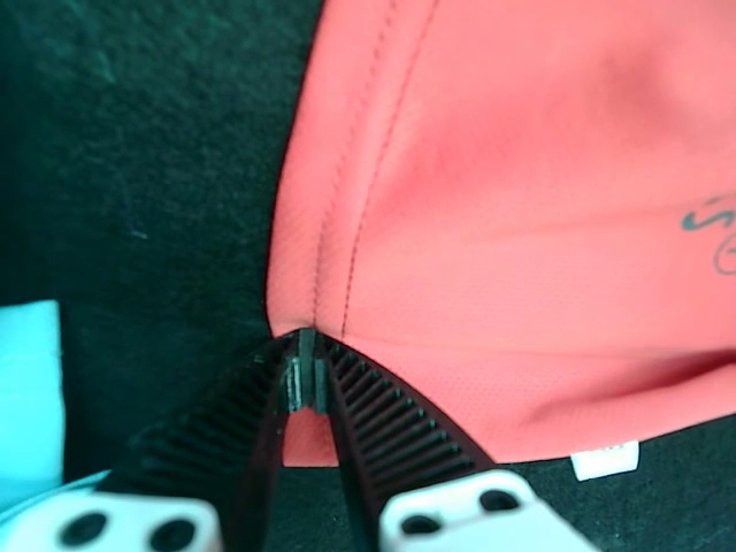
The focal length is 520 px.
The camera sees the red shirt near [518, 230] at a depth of 137 millimetres.
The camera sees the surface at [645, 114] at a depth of 133 millimetres.
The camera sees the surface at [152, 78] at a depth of 106 millimetres.
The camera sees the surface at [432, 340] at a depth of 143 millimetres.
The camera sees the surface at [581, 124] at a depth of 131 millimetres.
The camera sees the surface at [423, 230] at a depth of 128 millimetres.
